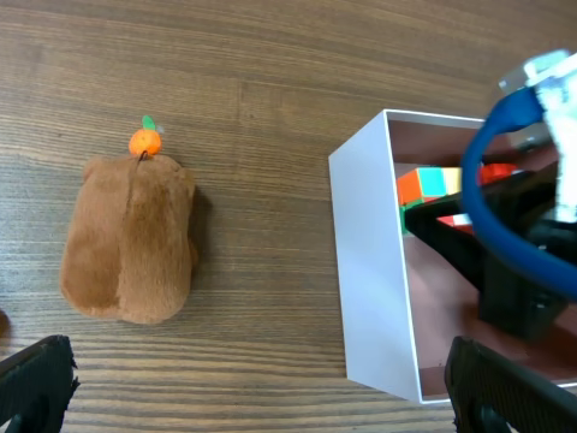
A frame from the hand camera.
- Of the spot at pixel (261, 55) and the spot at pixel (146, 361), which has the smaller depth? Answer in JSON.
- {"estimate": "spot at pixel (146, 361)"}
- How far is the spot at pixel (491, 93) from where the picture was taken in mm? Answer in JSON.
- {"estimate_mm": 445}
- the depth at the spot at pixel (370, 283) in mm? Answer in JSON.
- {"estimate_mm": 280}
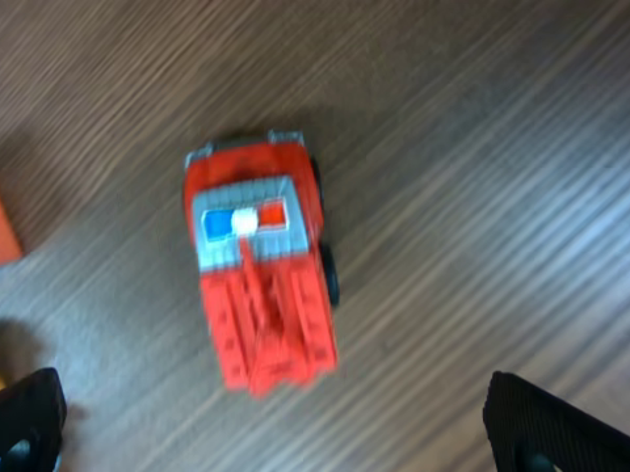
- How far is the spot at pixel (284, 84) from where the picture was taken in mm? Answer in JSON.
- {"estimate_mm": 211}
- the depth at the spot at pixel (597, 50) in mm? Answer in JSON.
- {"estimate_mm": 219}
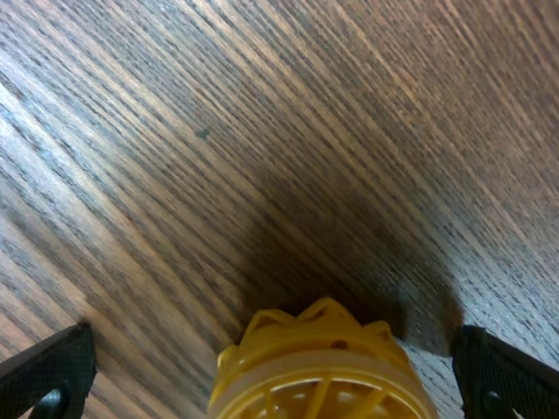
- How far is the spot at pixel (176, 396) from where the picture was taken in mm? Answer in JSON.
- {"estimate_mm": 104}
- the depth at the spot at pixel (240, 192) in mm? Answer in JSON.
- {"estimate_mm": 84}
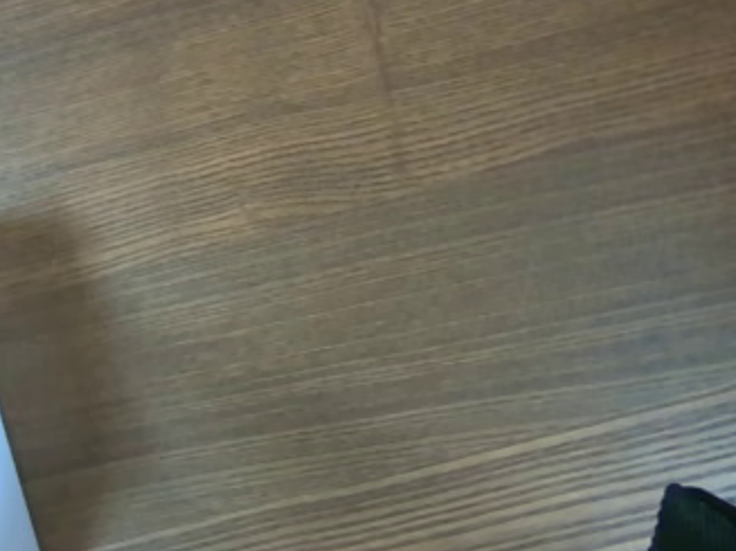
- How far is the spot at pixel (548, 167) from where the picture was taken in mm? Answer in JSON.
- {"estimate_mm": 333}
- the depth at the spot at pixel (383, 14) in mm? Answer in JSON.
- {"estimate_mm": 333}
